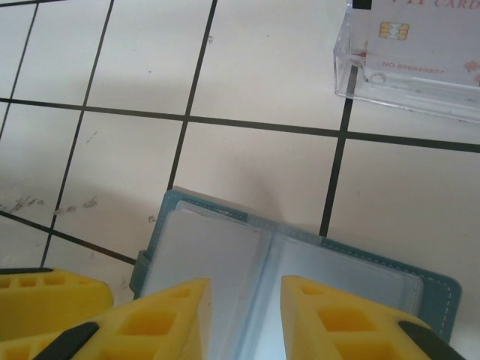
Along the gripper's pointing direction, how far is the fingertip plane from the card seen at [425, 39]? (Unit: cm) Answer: 6.7 centimetres
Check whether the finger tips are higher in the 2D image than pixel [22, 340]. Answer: yes
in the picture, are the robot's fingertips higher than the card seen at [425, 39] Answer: no
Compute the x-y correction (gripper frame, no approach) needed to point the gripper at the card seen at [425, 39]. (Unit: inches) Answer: 2.9 inches to the right; 2.8 inches up
